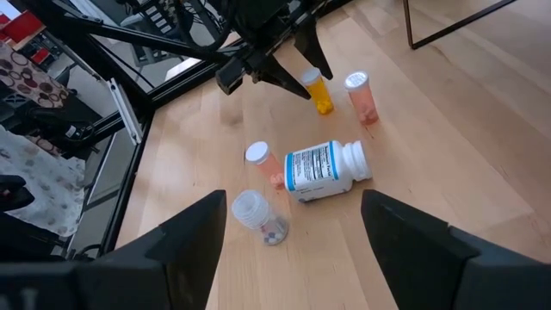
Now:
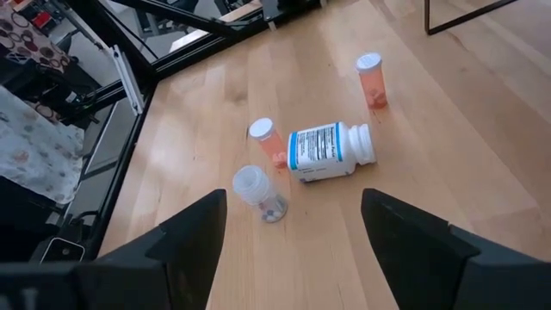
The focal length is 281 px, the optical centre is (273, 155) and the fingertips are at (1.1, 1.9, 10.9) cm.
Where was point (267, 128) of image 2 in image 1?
[263, 152]
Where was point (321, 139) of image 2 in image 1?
[316, 159]
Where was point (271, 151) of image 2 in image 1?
[269, 174]
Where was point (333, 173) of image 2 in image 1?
[331, 191]
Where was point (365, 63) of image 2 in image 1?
[353, 82]
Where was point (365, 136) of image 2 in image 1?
[359, 153]
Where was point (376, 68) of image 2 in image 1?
[364, 86]
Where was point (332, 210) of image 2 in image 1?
[332, 228]
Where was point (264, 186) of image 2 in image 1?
[263, 209]
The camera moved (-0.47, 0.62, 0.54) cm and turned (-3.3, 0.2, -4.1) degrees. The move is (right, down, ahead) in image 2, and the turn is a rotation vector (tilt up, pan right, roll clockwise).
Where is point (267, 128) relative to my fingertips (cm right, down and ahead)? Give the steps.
In image 1: (263, 152)
Lens distortion: small
Without the rotation = (263, 152) rotated by (3.3, -0.2, 4.1) degrees = (263, 135)
Shift in y = 135 - 128 = 7 px, too small to triangulate
Depth ~ 28.9 cm
Right of the camera = (x - centre x) * depth / focal length = (267 - 273) * 28.9 / 281 = -0.6 cm
Down from the camera = (y - centre y) * depth / focal length = (128 - 155) * 28.9 / 281 = -2.8 cm
From the fingertips = (right, down, depth) - fingertips = (-0.6, -2.8, 28.9) - (1.1, 1.9, 10.9) = (-1.7, -4.7, 18.0) cm
Would closing now pinch that exact spot? no
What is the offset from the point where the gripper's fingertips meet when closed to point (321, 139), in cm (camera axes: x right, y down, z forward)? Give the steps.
In image 1: (316, 159)
Lens distortion: small
Without the rotation = (316, 159) rotated by (3.3, -0.2, 4.1) degrees = (315, 146)
Shift in y = 146 - 139 = 7 px, too small to triangulate
Depth ~ 27.8 cm
Right of the camera = (x - centre x) * depth / focal length = (321 - 273) * 27.8 / 281 = 4.7 cm
Down from the camera = (y - centre y) * depth / focal length = (139 - 155) * 27.8 / 281 = -1.6 cm
From the fingertips = (right, down, depth) - fingertips = (4.7, -1.6, 27.8) - (1.1, 1.9, 10.9) = (3.6, -3.5, 16.9) cm
Would closing now pinch that exact spot? no
